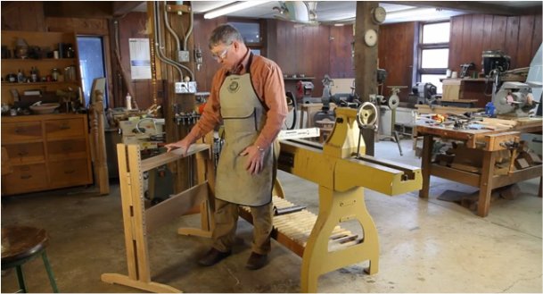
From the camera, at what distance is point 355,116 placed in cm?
216

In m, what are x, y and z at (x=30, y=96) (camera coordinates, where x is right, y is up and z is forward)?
(-2.62, 0.55, 4.48)

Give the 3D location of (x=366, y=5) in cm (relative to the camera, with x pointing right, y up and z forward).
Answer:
(114, 168, 491)

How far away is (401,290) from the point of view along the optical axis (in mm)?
2404

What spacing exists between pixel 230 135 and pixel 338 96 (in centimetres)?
412

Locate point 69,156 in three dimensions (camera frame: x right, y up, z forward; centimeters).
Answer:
(-210, -10, 427)

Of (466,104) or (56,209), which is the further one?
(466,104)

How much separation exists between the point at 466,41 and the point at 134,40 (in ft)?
19.4

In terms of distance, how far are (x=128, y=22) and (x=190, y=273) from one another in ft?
19.7

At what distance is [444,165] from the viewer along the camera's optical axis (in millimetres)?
3979

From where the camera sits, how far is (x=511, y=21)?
6.55m

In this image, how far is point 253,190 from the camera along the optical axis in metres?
2.45

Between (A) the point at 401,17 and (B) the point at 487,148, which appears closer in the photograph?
(B) the point at 487,148

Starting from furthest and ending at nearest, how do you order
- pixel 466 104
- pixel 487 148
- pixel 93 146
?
pixel 466 104 > pixel 93 146 > pixel 487 148

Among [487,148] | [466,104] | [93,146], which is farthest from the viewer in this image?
[466,104]

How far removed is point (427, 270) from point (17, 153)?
3838mm

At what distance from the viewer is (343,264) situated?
7.93 feet

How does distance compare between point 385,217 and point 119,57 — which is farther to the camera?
point 119,57

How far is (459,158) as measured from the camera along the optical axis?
4.00 metres

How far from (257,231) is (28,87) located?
3405 millimetres

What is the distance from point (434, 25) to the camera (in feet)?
26.6

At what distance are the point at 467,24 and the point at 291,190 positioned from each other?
4.96m

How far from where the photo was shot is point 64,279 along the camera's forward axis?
254 cm
